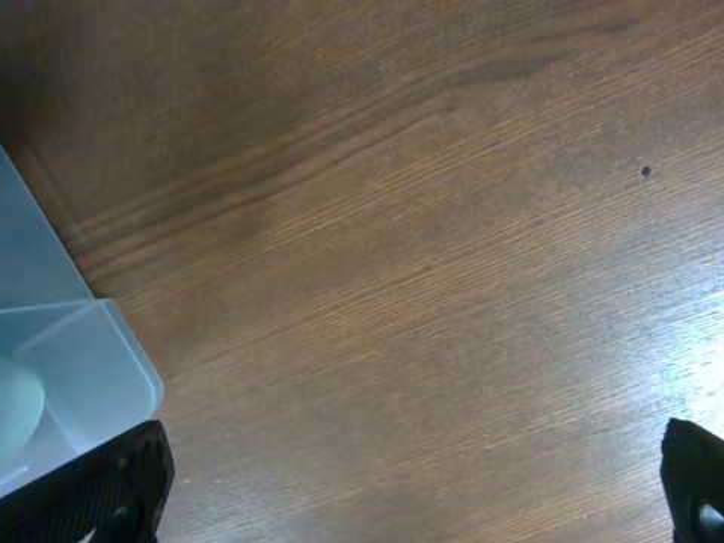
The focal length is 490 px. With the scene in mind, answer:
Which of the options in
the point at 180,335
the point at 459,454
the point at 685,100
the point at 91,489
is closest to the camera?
the point at 91,489

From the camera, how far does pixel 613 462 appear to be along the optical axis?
261 mm

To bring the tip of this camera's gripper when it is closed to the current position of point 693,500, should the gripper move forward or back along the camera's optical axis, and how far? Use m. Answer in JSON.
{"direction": "back", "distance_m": 0.018}

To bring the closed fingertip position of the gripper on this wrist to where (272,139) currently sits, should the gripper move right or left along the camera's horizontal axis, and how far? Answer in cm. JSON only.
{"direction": "left", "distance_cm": 5.7}

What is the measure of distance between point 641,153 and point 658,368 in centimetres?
11.5

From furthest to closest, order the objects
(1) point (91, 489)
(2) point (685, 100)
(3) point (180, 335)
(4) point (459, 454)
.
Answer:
1. (3) point (180, 335)
2. (4) point (459, 454)
3. (2) point (685, 100)
4. (1) point (91, 489)

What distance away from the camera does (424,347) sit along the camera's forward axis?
27.3 centimetres

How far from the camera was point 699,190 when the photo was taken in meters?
0.24

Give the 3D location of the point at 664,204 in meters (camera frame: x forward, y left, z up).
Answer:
(0.240, -0.157, 0.035)

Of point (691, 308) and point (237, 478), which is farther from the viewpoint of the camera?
point (237, 478)

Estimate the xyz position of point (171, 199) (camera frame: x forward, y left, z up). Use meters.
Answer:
(0.290, 0.108, 0.041)

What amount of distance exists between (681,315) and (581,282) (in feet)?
0.18

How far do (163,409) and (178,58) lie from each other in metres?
0.20

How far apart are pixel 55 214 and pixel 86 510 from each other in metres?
0.28

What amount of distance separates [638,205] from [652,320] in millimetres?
62

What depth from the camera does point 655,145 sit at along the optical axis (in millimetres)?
237

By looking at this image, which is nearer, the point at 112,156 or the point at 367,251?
the point at 367,251

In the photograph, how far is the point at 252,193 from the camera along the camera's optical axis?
0.28m

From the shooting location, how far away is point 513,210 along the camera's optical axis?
0.26 metres

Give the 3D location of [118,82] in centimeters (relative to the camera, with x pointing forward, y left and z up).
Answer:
(28.8, 13.7, 10.7)

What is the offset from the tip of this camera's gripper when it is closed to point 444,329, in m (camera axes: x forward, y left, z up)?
(0.175, -0.038, 0.002)

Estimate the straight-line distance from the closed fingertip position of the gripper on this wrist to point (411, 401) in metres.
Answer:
0.19

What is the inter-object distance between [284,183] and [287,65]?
0.207 feet

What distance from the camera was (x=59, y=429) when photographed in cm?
32.2

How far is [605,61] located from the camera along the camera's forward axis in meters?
0.24

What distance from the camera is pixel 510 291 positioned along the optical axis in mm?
260

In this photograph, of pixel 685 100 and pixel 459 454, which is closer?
pixel 685 100
